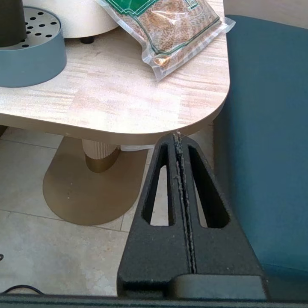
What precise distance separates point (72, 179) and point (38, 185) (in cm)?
12.8

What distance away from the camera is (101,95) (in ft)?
1.12

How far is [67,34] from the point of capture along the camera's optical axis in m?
0.39

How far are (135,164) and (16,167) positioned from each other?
470 mm

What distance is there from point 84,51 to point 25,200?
2.448ft

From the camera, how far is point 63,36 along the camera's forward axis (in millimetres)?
392

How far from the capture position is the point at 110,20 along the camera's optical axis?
1.346ft

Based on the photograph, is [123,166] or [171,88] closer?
[171,88]

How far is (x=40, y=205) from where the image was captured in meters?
0.97

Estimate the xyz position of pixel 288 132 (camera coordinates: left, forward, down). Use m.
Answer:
(-0.376, 0.770, -0.059)

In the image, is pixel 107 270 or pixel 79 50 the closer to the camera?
pixel 79 50

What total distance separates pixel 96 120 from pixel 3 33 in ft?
0.46

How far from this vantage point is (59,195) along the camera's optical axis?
99.4cm

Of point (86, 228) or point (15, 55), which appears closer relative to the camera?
point (15, 55)

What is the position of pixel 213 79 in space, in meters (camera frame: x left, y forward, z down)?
(-0.085, 0.390, -0.106)

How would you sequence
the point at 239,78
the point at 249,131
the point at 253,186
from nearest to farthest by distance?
the point at 253,186, the point at 249,131, the point at 239,78

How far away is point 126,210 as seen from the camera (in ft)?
3.21

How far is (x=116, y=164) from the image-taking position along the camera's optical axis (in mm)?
1098

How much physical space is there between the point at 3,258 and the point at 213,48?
0.86 metres

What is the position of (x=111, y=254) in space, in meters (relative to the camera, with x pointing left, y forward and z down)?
(0.139, 0.880, 0.329)

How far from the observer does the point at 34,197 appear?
3.239 feet

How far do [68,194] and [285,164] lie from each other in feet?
2.38

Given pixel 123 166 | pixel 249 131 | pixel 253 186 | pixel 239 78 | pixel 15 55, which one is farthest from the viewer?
pixel 123 166
